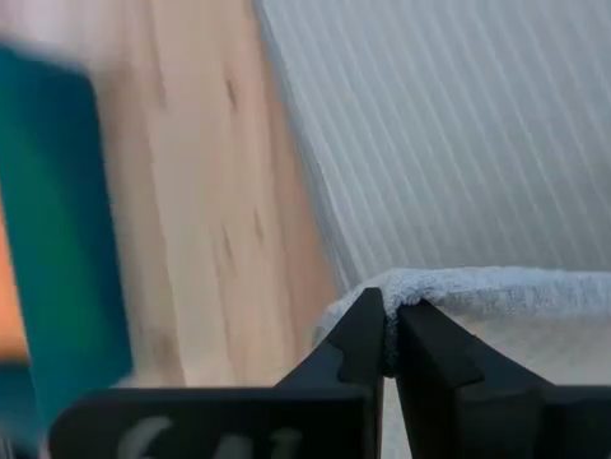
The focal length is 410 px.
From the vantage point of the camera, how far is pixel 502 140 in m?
0.163

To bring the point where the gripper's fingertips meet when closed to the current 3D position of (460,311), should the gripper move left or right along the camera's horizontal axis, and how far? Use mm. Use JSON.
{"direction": "right", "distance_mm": 21}

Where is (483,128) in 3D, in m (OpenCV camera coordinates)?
(0.074, -0.042, 0.166)

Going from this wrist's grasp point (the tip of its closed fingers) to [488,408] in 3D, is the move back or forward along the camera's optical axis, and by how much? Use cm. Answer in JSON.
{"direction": "back", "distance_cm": 6.2}

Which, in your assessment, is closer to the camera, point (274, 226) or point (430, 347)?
point (430, 347)

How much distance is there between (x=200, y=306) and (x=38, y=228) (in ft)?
0.346

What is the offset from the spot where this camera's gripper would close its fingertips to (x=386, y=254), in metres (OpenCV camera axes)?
(0.019, -0.008, 0.091)

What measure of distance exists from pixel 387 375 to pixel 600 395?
0.208 ft

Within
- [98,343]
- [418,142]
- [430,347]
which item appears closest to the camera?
[430,347]

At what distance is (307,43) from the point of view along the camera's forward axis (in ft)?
0.667

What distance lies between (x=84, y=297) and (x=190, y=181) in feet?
0.362

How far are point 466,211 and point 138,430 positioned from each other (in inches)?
6.48

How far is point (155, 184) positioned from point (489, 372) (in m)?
0.256

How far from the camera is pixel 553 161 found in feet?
0.506

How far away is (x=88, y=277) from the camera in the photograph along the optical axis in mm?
291

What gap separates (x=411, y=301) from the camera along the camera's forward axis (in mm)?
92

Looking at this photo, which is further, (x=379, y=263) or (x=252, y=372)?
(x=252, y=372)

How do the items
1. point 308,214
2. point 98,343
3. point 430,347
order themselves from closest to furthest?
point 430,347, point 308,214, point 98,343

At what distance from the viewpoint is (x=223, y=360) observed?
273 millimetres

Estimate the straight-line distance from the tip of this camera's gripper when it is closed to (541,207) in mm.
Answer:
96

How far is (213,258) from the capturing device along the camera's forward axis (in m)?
0.261

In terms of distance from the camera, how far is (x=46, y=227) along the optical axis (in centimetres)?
26.6

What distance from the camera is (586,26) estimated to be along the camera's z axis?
0.465 feet

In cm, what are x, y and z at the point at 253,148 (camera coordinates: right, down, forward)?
(-2.8, -4.4, 23.1)

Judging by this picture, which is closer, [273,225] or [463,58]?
[463,58]

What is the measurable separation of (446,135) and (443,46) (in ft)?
0.121

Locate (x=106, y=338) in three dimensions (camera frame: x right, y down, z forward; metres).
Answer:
(-0.140, 0.077, 0.303)
